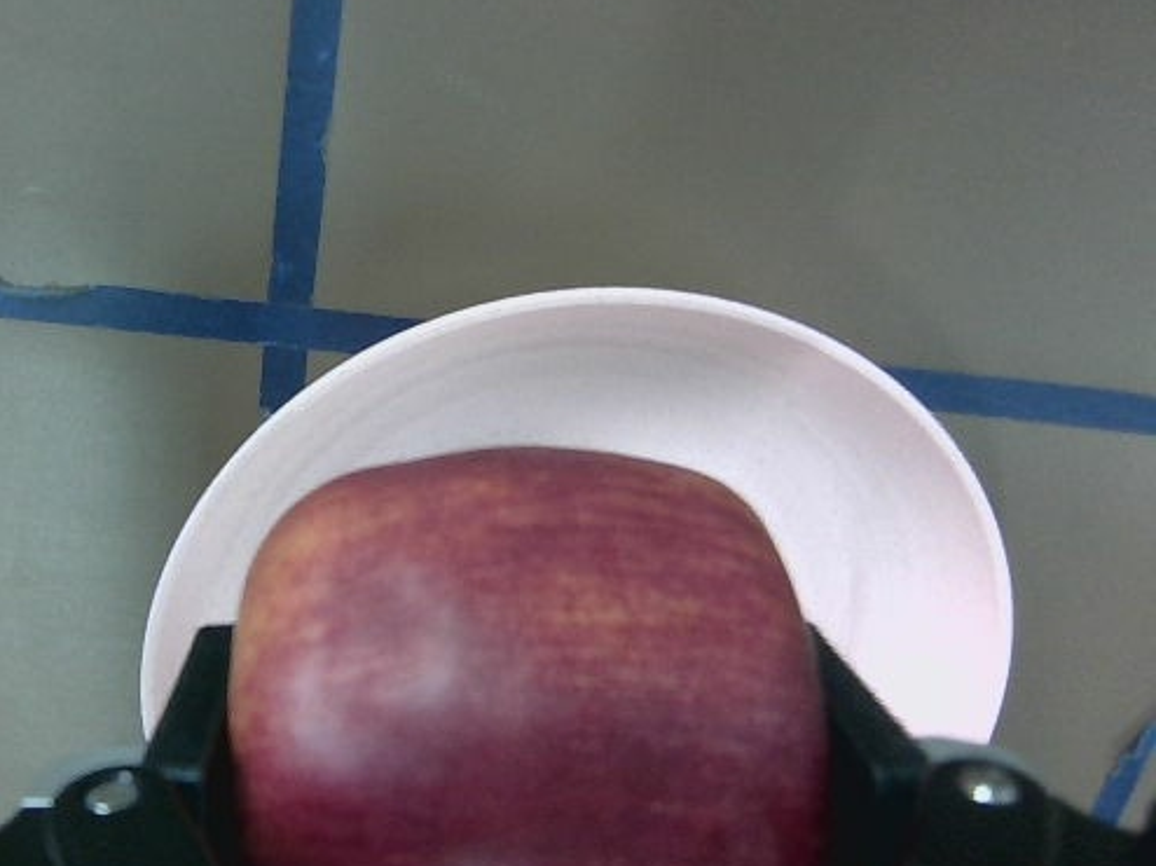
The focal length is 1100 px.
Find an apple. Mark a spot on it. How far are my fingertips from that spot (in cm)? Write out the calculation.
Where the fingertips would meet: at (505, 673), depth ≈ 15.9 cm
Apple: at (530, 740), depth ≈ 11.1 cm
Ahead = object depth - fingertip depth = 11.1 - 15.9 = -4.8 cm
Right of the fingertips ≈ -0.1 cm
Down from the fingertips ≈ -0.5 cm
Total distance = √(ahead² + right² + down²) = √((-4.8)² + (-0.1)² + (-0.5)²) = 4.8 cm
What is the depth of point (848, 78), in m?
0.227
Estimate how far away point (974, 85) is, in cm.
22.9
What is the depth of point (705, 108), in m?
0.228
